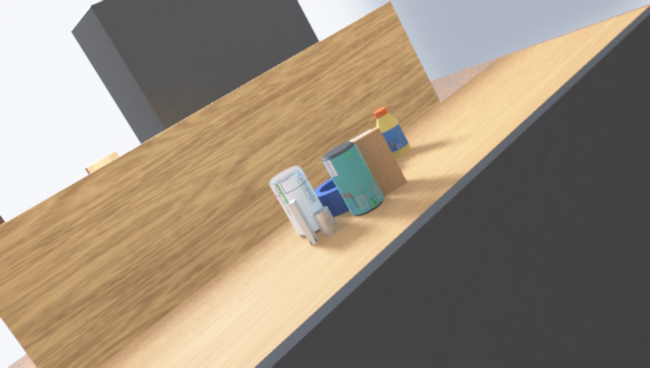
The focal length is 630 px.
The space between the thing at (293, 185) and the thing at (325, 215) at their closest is 2.8 centimetres.
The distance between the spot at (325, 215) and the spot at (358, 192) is 7.1 centimetres.
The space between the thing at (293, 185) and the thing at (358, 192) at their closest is 5.3 centimetres.
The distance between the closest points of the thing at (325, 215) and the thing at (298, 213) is 1.1 centimetres.
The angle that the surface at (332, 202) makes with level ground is 90°.
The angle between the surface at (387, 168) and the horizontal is 90°.
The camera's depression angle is 12°.
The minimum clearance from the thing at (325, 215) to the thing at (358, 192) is 3.4 centimetres.
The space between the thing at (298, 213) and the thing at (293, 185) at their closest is 3.3 centimetres.
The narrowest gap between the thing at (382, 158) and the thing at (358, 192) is 0.5 centimetres.
